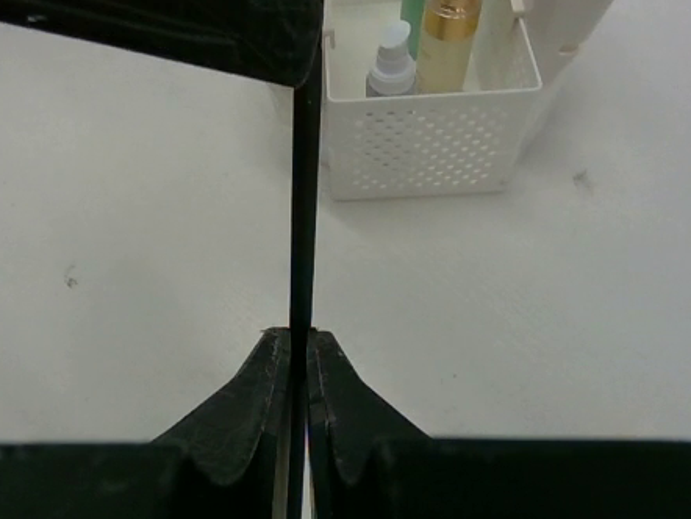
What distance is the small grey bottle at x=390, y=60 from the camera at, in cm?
35.9cm
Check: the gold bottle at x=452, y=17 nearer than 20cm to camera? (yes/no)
No
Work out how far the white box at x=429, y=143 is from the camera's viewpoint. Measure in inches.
14.9in
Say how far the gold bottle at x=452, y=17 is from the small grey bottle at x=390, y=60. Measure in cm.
6.4cm
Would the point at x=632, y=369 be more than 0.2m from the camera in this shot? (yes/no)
Yes
